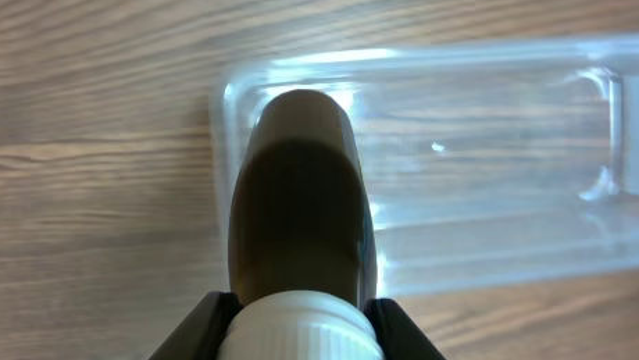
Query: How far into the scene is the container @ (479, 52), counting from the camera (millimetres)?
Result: The container @ (479, 52) lies at roughly 341 mm from the camera.
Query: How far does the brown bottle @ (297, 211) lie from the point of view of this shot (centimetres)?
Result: The brown bottle @ (297, 211) sits 10.6 cm from the camera.
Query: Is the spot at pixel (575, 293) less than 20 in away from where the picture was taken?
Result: Yes.
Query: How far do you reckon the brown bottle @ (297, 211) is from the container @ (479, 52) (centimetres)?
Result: In the real scene, the brown bottle @ (297, 211) and the container @ (479, 52) are separated by 28.6 cm, point to point.
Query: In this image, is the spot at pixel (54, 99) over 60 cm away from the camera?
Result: No.
